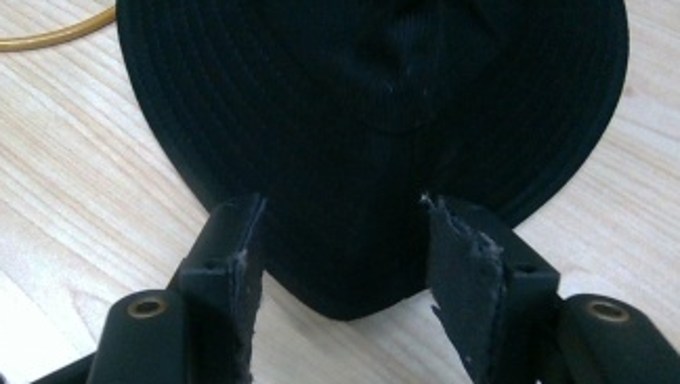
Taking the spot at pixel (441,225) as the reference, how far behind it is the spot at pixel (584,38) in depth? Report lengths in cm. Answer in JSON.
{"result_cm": 13.2}
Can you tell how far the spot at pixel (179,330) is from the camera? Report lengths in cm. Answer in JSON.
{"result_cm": 6.2}
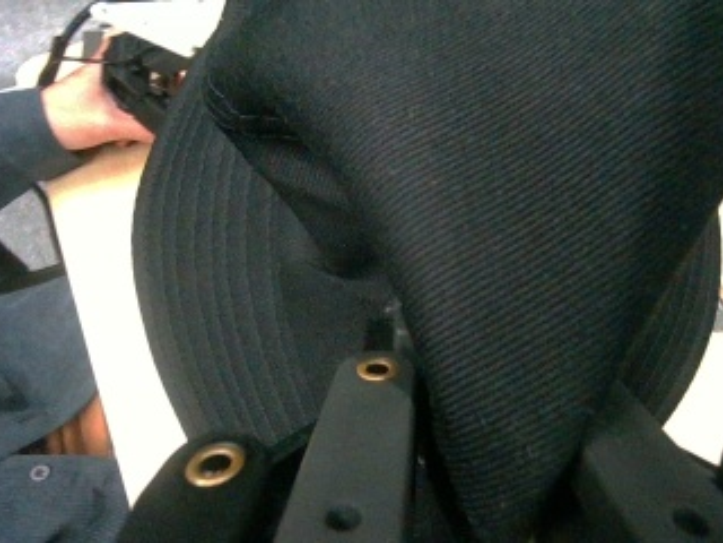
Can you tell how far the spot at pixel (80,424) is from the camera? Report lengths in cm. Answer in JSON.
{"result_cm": 46.3}
